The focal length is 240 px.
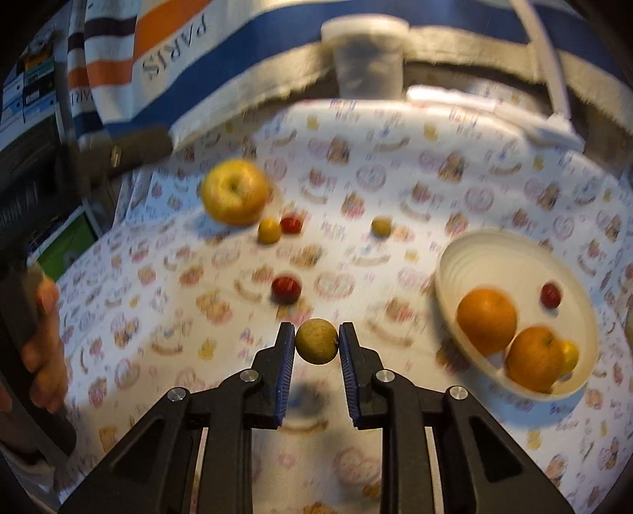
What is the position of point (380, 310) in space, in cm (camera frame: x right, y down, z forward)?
(5.3, 3.7, 19.5)

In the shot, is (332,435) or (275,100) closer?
(332,435)

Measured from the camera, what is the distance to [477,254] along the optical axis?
0.22 m

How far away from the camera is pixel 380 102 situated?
0.22 m

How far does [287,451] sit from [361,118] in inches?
11.91

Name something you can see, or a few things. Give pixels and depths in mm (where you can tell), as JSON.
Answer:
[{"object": "big yellow apple", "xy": [235, 192], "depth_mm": 277}, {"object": "small red fruit", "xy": [551, 295]}, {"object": "white bowl", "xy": [459, 253], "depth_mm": 215}, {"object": "small orange fruit", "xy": [269, 230], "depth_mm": 267}, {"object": "small yellow-green fruit", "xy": [317, 341], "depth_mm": 119}]

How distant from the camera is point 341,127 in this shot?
0.790 ft

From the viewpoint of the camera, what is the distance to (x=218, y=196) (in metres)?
0.27

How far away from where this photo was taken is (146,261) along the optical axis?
0.28 metres

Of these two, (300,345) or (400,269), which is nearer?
(300,345)

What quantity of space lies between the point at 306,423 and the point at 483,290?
0.493 feet

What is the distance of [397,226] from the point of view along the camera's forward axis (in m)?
0.28

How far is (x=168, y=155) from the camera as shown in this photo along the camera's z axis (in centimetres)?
9.5

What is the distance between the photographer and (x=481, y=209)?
232 mm

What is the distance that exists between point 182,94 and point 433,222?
1.230 feet

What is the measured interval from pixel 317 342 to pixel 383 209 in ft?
0.71

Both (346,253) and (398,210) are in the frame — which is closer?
(346,253)

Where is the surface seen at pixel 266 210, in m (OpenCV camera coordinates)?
(-0.072, -0.080, 0.336)
